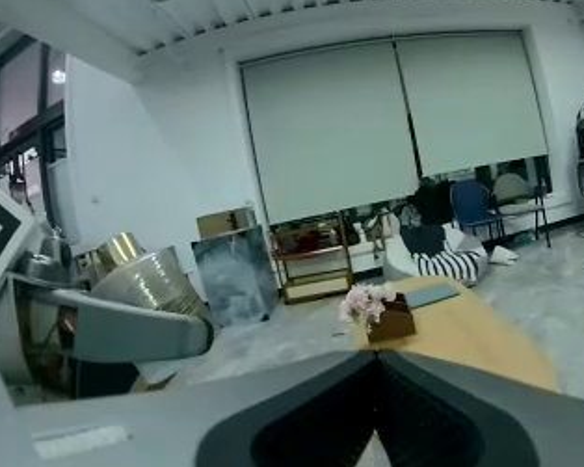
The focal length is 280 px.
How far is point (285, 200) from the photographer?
10.029 ft

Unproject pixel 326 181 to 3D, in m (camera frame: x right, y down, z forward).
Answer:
(0.350, -0.551, 2.945)

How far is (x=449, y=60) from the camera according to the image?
2.46 metres

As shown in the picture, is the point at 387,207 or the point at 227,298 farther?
the point at 387,207

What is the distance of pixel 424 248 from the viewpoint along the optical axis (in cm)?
238.1

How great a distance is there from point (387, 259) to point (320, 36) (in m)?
2.36

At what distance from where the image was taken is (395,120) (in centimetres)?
270.9

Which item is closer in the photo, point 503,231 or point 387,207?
point 503,231

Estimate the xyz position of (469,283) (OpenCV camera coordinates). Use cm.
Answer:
(134.8, 41.8, 187.4)

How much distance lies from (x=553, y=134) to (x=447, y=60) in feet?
5.04

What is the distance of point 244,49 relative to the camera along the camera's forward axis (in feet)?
8.93

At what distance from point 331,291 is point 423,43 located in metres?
2.86

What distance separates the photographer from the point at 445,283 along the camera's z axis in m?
1.08

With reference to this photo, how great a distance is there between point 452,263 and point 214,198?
2.40 metres

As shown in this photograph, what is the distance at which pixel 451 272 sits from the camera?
6.327 feet

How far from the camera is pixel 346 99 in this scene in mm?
2781

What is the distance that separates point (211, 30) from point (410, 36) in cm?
219.6

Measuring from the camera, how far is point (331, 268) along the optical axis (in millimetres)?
2860

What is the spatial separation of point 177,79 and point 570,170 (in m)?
4.62

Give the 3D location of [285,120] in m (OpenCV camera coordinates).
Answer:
(-0.106, -1.208, 2.941)
